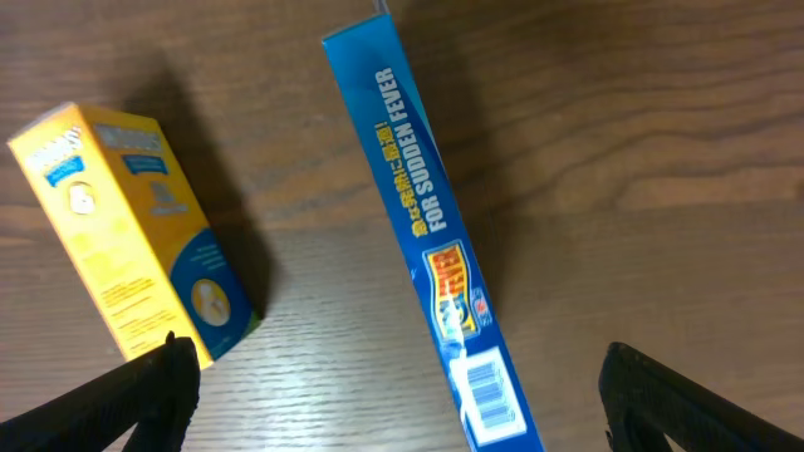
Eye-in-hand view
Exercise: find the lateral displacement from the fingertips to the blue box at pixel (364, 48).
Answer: Left by 0.5 in
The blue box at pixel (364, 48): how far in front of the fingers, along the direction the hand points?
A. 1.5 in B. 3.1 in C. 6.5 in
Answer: B
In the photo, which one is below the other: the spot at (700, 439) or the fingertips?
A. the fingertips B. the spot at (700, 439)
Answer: B
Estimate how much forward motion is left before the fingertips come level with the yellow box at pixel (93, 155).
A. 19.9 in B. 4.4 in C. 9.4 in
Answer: B
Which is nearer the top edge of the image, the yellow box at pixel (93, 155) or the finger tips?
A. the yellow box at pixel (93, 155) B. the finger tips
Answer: A
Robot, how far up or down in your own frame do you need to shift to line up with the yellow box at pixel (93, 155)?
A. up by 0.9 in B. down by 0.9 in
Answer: A
